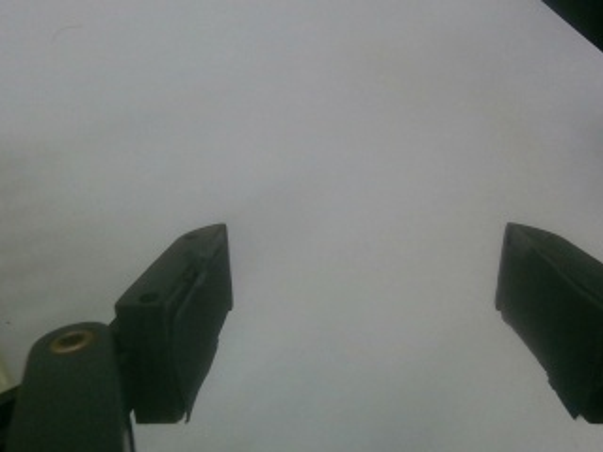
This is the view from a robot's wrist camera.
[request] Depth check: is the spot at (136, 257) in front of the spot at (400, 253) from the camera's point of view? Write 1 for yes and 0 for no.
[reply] 1
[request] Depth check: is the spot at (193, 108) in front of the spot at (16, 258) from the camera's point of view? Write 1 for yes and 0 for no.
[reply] 0
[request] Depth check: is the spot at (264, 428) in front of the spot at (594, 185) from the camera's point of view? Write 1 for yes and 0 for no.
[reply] 1
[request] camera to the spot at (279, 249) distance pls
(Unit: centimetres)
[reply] 23.2 cm
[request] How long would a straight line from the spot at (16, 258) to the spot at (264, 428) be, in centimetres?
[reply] 13.8 cm
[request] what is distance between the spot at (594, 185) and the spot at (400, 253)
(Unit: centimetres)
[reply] 22.3 cm
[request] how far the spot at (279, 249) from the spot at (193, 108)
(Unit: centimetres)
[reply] 11.0 cm
